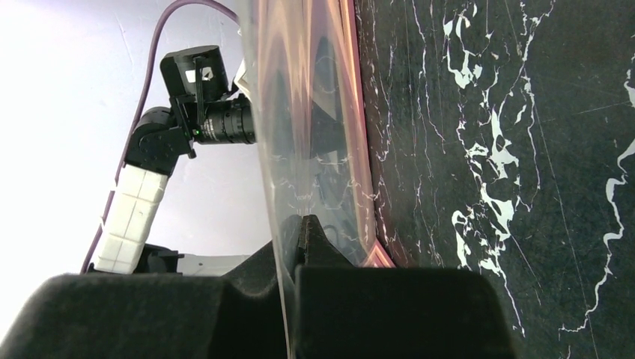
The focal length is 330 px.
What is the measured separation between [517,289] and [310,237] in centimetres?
16.4

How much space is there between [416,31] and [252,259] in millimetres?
201

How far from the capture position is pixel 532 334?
20.0 cm

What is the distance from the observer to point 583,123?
0.423 feet

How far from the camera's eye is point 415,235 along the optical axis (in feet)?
1.113

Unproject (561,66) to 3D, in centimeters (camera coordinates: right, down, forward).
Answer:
(9.9, -4.8, 13.1)

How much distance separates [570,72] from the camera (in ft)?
0.420

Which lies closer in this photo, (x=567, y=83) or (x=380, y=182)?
(x=567, y=83)

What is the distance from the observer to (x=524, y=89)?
15.1 centimetres

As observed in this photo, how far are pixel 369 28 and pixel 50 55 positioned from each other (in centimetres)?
68.0

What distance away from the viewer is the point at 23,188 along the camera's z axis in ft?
2.357

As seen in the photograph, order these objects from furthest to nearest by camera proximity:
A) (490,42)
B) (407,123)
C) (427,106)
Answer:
1. (407,123)
2. (427,106)
3. (490,42)

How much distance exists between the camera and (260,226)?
3.009 ft

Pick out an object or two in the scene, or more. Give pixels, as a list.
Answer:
- clear pane [296,135]

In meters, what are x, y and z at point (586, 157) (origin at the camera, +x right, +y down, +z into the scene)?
(0.110, -0.010, 0.132)

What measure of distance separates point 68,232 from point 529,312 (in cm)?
94.6

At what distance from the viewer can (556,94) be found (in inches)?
5.37

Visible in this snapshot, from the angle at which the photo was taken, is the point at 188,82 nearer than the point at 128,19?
Yes
